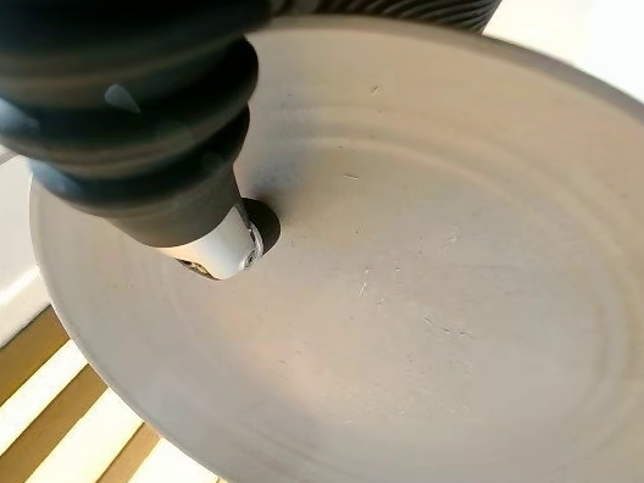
**Question:** What's the distance from my viewpoint to the spot at pixel (640, 212) in inches? Answer in JSON.
**Answer:** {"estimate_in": 4.1}

**Question:** Any idea how far the spot at pixel (223, 261) is from the spot at pixel (500, 154) in inches? Answer in JSON.
**Answer:** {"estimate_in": 3.2}

**Question:** Estimate the depth separation of the spot at pixel (606, 399) relative to the spot at pixel (132, 212). [inches] Answer in JSON.
**Answer:** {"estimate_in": 2.2}

**Question:** Could you tell me how far apart the spot at pixel (132, 212) and the spot at pixel (606, 399) really are in inches? Answer in JSON.
**Answer:** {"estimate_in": 6.6}

**Question:** Which is closest to the camera between the spot at pixel (223, 261) and the spot at pixel (466, 71)? Answer in JSON.
**Answer:** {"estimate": "spot at pixel (466, 71)"}

**Question:** please estimate depth for the spot at pixel (500, 154)
[inches] Answer in JSON.
**Answer:** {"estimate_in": 4.1}

**Question:** the depth at the spot at pixel (397, 39) in inches? Answer in JSON.
**Answer:** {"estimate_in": 3.0}

